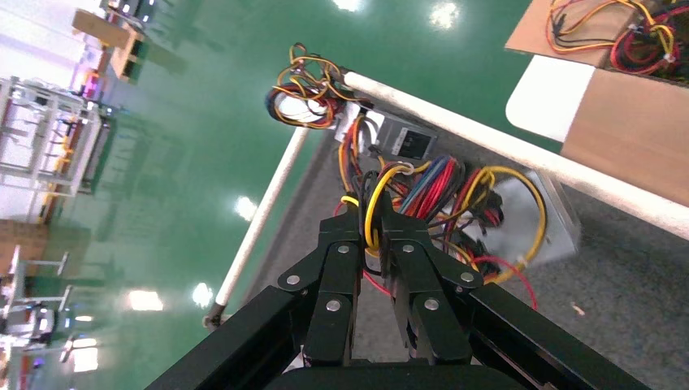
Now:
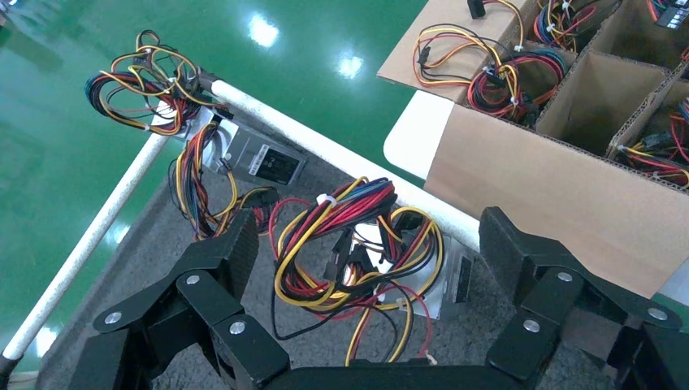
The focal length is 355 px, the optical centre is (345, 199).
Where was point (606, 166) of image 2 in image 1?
out of view
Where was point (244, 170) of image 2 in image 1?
[388, 151]
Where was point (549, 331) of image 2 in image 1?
on the gripper
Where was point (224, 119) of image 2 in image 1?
[369, 111]
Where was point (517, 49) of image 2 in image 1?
[672, 1]
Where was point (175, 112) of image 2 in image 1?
[328, 109]
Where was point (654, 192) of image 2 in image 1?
out of view
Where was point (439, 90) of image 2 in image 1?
[576, 56]
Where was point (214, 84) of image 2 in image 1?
[346, 76]
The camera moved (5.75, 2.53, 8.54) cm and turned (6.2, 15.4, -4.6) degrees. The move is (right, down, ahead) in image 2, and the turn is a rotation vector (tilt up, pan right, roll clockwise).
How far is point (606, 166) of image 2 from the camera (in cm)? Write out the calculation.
Same point in image 1: out of view, so can't triangulate
Depth ≈ 32.5 cm
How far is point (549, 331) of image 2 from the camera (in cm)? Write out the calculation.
Same point in image 1: it moves with the camera, so can't triangulate
Depth ≈ 8.3 cm
